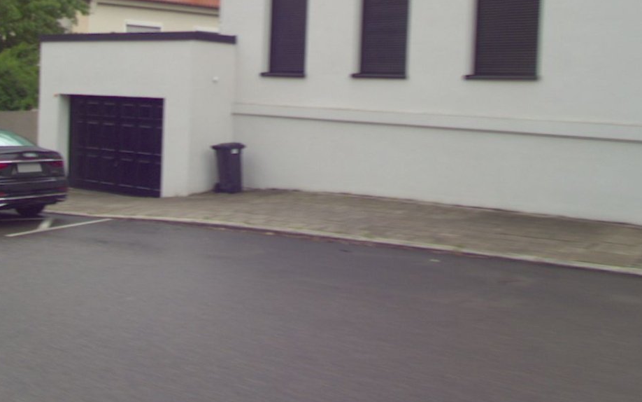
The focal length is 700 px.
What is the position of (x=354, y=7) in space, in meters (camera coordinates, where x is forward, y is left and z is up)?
(11.78, -0.58, 3.21)

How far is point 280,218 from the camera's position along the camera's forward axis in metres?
9.81

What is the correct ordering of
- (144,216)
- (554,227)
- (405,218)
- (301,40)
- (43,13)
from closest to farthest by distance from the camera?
(554,227) < (405,218) < (144,216) < (301,40) < (43,13)

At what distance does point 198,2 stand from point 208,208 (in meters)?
21.6

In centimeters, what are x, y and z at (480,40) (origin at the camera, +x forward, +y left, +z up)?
(1058, -238, 233)

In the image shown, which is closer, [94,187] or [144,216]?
[144,216]

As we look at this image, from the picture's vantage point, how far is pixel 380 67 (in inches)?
464

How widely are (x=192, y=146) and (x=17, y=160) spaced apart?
389 cm

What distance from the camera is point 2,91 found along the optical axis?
15952 mm

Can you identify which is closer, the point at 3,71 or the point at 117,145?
the point at 117,145

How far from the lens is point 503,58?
10447 mm

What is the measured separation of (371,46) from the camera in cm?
1185

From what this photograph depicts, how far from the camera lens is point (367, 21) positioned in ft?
38.9

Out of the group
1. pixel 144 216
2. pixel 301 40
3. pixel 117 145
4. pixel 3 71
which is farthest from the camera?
pixel 3 71

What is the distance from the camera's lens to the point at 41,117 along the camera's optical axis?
14.7 meters

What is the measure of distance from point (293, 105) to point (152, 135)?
306 cm

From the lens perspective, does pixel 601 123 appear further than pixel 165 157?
No

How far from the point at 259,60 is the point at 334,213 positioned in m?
4.26

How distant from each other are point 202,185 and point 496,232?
20.7 feet

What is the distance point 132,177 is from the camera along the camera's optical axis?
45.5ft

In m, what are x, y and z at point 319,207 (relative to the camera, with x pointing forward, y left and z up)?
(10.80, 0.03, -0.09)

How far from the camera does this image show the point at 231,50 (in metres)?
13.4

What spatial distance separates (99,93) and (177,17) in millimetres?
17251
